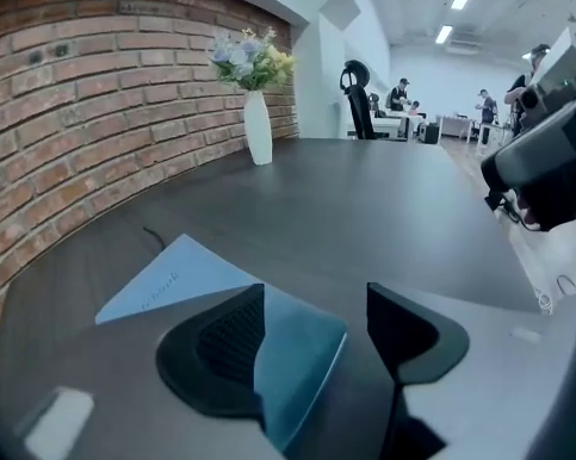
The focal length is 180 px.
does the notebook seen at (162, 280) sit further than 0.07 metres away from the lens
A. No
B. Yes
B
